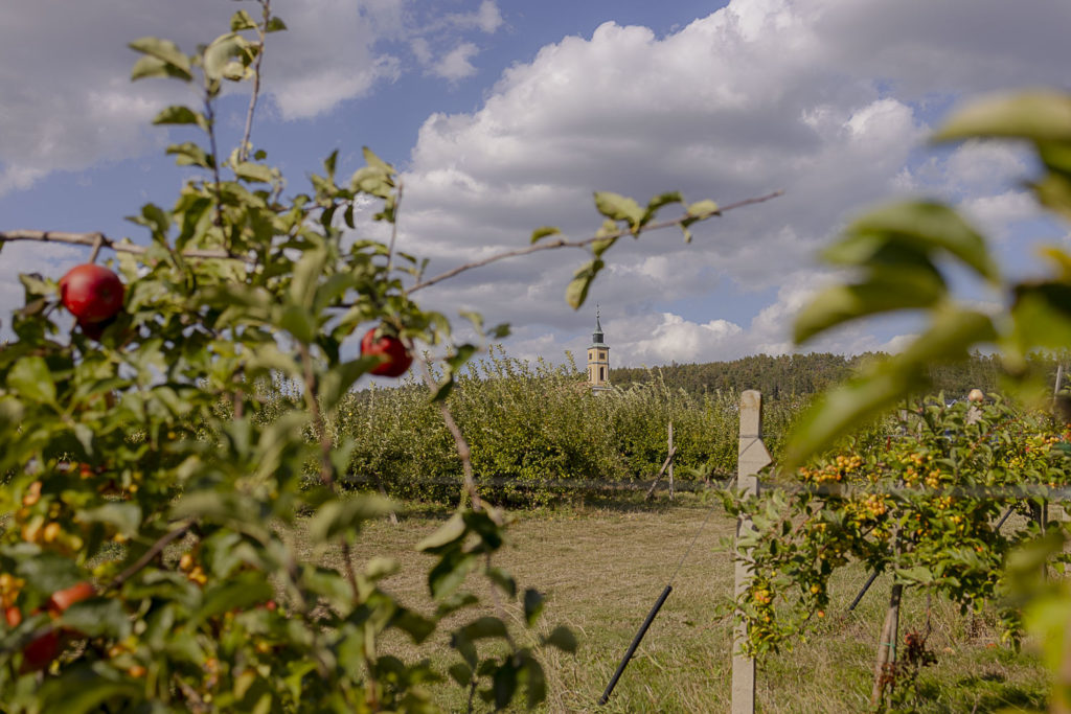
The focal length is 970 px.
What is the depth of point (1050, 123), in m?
0.888
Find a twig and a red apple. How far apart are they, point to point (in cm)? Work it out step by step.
Twig: at (586, 242), depth ≈ 108.0 cm
Red apple: at (91, 294), depth ≈ 108.9 cm
Offset in the image plane ≈ 55.8 cm
Depth offset = 108.9 − 108.0 = 0.9 cm
Distance = √(offset in the image plane² + depth offset²) = √(55.8² + 0.9²) = 55.8 cm
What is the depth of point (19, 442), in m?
1.036
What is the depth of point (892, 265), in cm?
89.8
